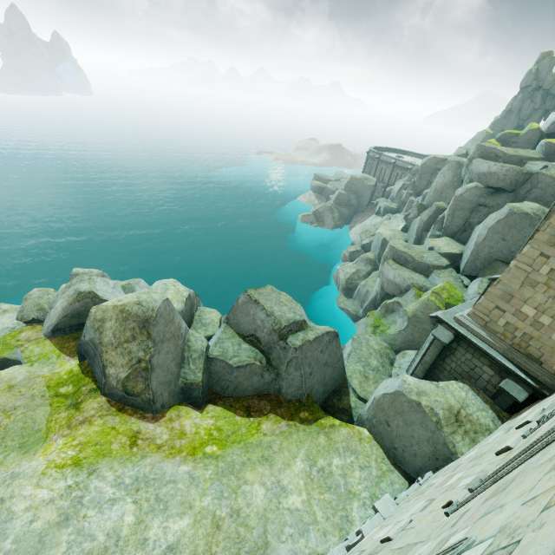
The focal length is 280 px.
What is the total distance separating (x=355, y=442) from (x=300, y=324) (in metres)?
6.64

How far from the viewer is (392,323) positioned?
2264 centimetres

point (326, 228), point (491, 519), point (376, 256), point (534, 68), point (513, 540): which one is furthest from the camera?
point (534, 68)

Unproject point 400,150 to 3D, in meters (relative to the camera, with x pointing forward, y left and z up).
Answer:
(59.62, -26.37, 27.30)

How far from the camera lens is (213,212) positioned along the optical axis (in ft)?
213

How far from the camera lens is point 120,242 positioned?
4456 centimetres

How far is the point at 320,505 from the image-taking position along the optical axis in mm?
11227

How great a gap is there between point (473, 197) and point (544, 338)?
56.0 feet

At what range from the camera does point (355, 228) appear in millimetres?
47094

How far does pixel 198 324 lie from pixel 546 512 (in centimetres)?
1729

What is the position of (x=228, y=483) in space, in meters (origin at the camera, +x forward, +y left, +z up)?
(10.53, 1.86, -7.82)

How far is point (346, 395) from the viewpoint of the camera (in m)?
17.8

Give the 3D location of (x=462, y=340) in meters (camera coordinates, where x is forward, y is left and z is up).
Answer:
(14.05, -9.38, -3.18)

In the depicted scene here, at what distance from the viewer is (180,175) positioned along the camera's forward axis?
252 feet

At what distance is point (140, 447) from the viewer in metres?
10.8

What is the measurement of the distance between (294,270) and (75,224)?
4567 cm

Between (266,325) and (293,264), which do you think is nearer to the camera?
(266,325)

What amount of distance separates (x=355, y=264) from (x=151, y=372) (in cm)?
2570

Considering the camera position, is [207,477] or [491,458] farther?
[207,477]

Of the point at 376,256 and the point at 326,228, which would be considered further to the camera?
the point at 326,228

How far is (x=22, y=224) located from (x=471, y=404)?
3065 inches

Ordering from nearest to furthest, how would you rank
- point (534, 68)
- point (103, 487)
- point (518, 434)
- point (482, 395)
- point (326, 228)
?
1. point (518, 434)
2. point (103, 487)
3. point (482, 395)
4. point (326, 228)
5. point (534, 68)

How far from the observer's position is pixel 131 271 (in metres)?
40.8
